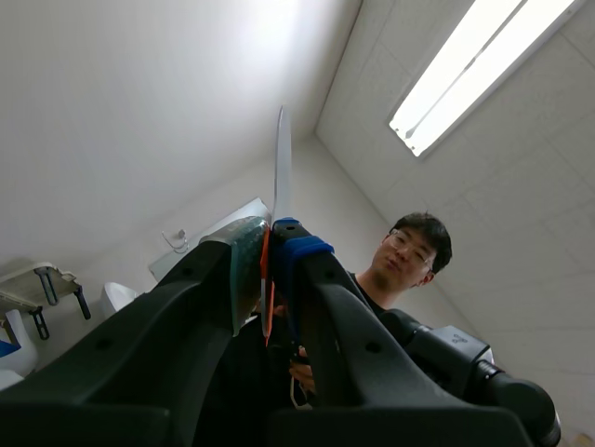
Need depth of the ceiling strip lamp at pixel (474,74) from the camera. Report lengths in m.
1.557 meters

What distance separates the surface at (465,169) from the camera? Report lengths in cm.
190.6 centimeters

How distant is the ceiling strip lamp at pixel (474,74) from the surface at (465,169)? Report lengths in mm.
512 millimeters

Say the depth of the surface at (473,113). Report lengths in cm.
167.3 centimeters

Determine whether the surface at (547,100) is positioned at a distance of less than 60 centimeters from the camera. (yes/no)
no

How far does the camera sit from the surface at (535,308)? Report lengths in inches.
81.5 inches

